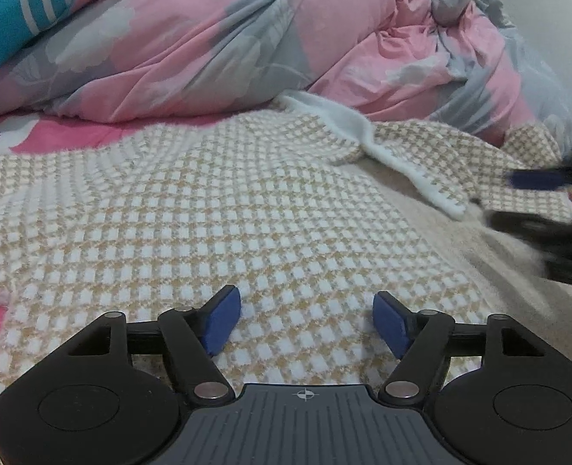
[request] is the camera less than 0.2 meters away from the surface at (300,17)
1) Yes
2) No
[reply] 2) No
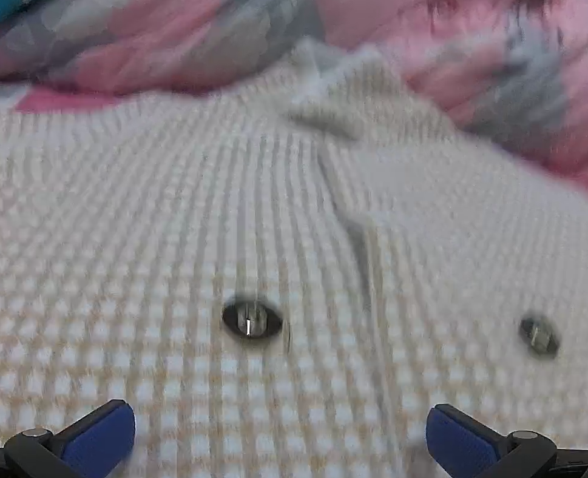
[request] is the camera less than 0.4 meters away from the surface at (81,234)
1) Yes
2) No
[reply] 1) Yes
